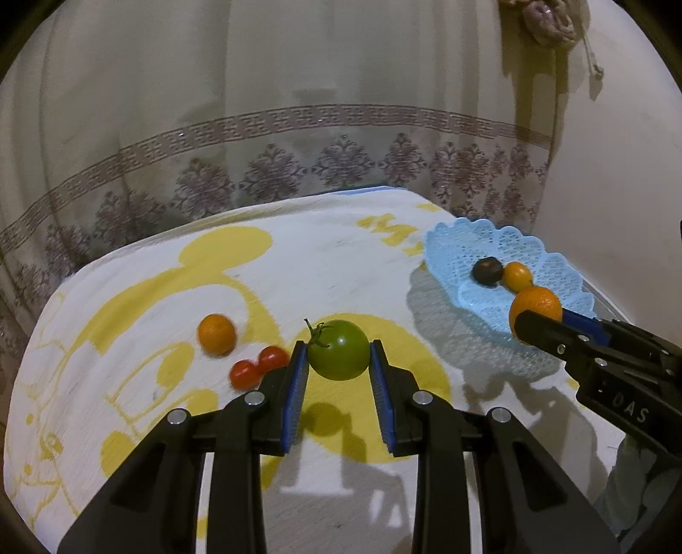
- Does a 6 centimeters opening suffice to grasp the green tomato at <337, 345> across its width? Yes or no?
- Yes.
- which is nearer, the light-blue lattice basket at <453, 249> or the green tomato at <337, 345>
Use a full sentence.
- Out of the light-blue lattice basket at <453, 249> and the green tomato at <337, 345>, closest to the camera is the green tomato.
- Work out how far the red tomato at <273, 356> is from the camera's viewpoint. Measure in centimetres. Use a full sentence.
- The depth of the red tomato at <273, 356> is 20.7 centimeters.
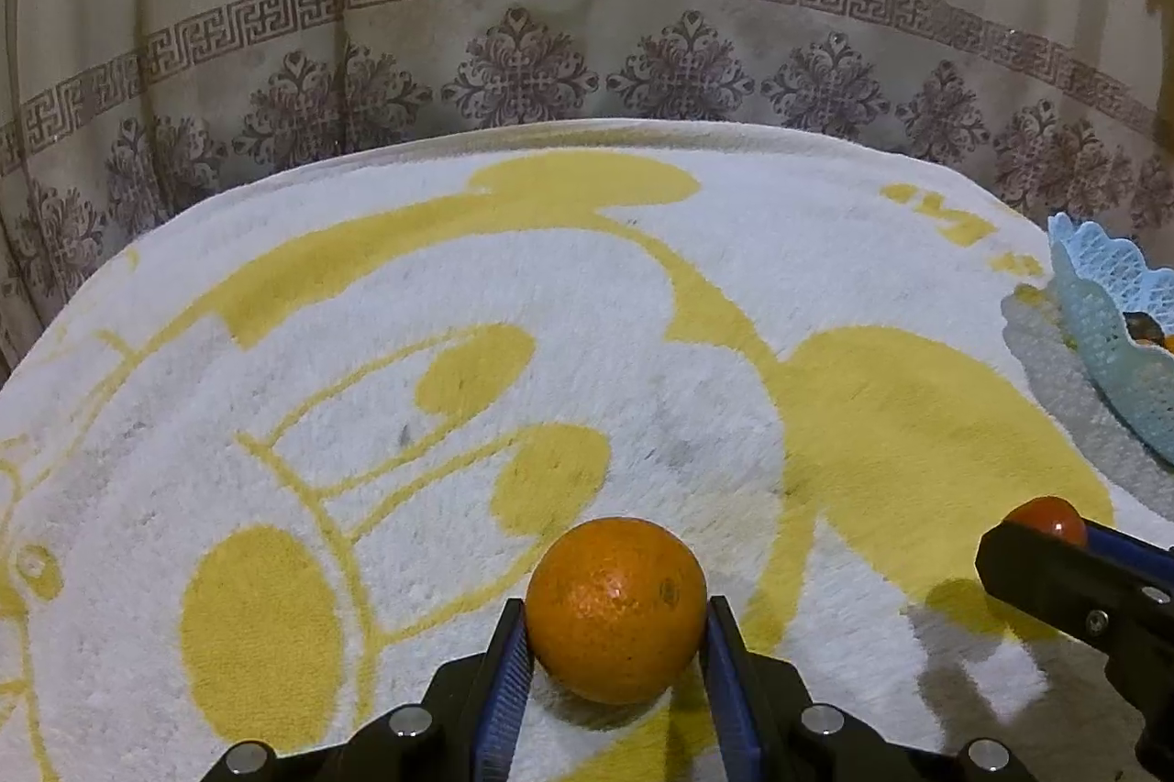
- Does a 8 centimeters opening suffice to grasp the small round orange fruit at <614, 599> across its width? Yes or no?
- Yes.
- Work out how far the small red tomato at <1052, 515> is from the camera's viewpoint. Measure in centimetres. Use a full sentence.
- The depth of the small red tomato at <1052, 515> is 10.9 centimeters.
